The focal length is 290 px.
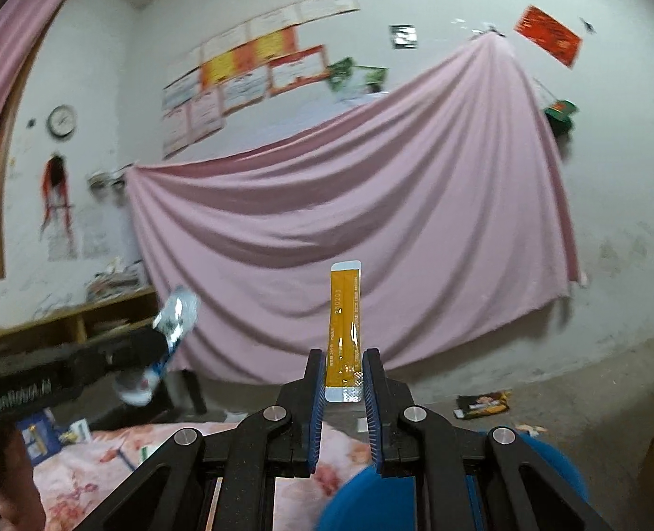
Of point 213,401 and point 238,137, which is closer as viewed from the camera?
point 238,137

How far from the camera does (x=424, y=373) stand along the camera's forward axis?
105.4cm

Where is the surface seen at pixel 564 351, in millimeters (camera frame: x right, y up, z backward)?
(998, -347, -886)

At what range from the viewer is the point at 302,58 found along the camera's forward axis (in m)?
1.059

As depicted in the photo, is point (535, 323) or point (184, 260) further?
point (184, 260)

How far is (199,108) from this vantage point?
1204 millimetres

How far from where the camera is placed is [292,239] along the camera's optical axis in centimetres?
107.1

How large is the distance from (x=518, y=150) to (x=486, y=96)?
0.805 ft

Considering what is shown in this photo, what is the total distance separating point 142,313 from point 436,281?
129.8cm

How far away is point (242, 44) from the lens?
112.2cm

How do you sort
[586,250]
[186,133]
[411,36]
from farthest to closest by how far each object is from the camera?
1. [186,133]
2. [411,36]
3. [586,250]

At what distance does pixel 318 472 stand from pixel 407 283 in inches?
30.88

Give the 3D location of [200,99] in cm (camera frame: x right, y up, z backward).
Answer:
(-64.1, 84.5, -119.9)

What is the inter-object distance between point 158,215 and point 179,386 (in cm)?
92.4

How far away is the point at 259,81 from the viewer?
1117 mm

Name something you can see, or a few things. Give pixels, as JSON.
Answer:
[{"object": "floor", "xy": [587, 409]}, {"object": "orange sachet", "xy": [343, 331]}]

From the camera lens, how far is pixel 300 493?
22.7cm

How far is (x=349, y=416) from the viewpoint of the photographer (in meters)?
1.114
